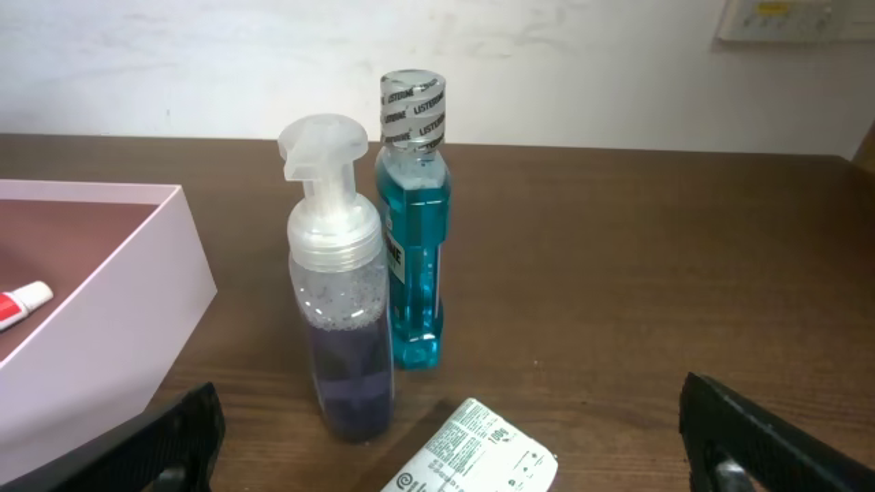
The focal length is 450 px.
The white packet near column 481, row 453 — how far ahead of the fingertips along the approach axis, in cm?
That'd be 8 centimeters.

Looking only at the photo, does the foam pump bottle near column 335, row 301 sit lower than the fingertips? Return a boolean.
False.

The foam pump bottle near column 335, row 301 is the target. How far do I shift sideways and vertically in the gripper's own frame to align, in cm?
The gripper should go 4 centimeters to the left and 3 centimeters down.

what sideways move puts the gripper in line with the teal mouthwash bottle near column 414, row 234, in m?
Best guess: 0.01 meters to the left.

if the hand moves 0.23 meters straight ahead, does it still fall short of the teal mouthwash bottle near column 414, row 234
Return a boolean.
False

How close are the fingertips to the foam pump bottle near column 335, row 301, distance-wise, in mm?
I'd put it at 103 millimeters.

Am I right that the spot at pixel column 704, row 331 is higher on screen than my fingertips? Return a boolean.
True.

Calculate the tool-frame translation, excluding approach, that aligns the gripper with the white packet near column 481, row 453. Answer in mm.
Aligning the claw with the white packet near column 481, row 453 in gripper coordinates takes 22 millimeters to the right and 105 millimeters down.

